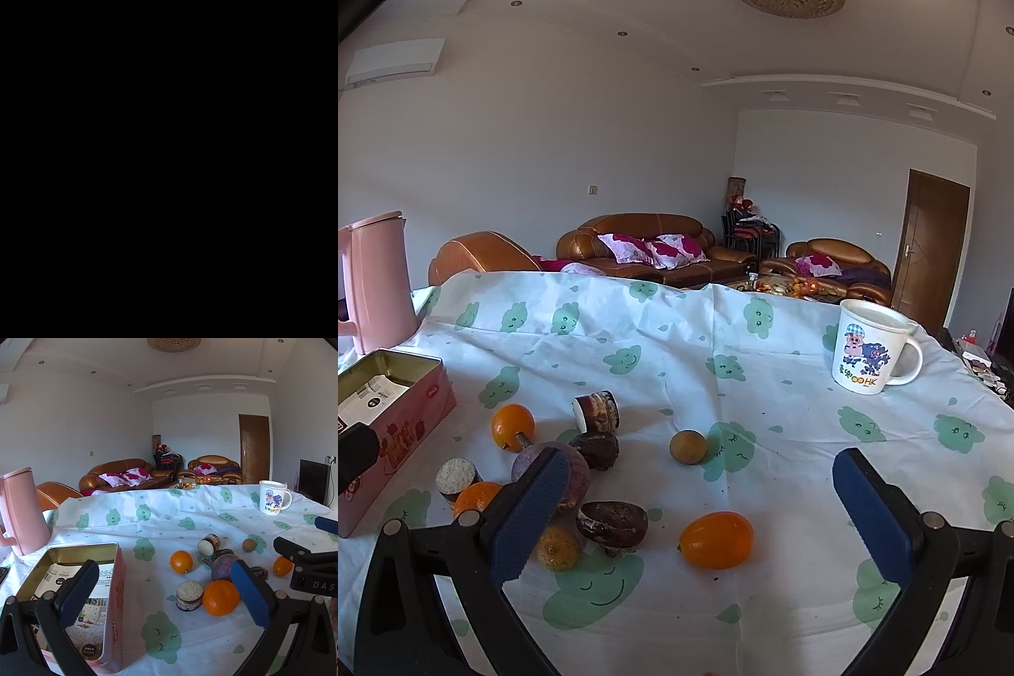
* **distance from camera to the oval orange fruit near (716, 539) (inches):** 6
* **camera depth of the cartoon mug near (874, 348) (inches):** 12
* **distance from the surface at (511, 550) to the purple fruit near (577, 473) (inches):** 5
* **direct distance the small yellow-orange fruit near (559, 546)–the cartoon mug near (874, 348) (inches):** 14
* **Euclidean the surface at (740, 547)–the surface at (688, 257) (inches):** 120
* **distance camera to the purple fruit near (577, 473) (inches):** 7
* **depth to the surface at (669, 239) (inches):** 123
